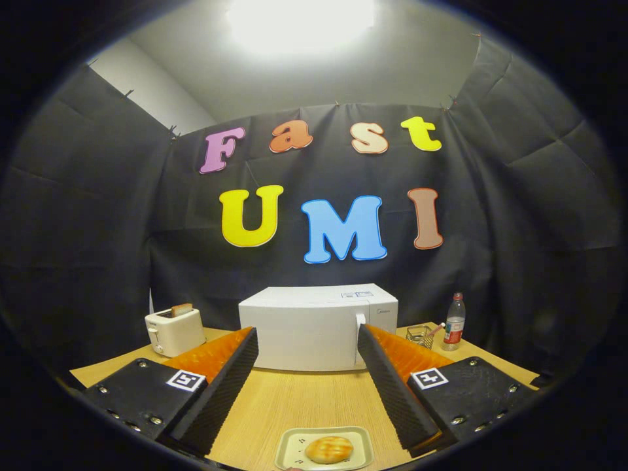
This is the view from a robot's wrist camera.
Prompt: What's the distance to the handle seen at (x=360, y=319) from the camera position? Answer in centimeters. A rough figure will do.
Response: Close to 46 centimeters.

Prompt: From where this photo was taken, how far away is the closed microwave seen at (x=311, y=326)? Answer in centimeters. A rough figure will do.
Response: The closed microwave seen at (x=311, y=326) sits about 48 centimeters away.

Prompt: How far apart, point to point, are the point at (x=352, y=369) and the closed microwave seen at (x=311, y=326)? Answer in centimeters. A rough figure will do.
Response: 20 centimeters

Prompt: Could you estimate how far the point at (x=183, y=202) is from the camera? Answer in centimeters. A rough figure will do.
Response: 95 centimeters from the camera.

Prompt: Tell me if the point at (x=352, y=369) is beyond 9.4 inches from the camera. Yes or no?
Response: yes

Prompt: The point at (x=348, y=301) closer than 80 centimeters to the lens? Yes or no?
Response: yes

